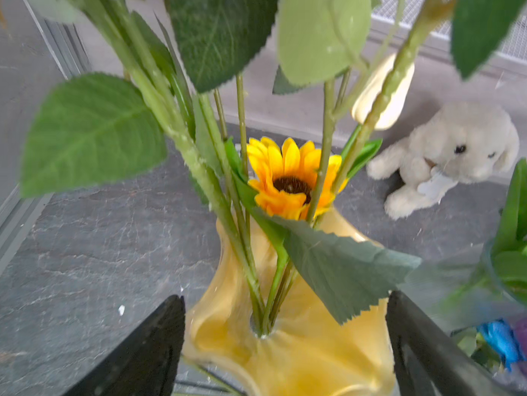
Measured from the fingertips in the gripper frame, the sunflower seen at (288, 181) lies 0.002m to the right, 0.004m up and 0.083m forward.
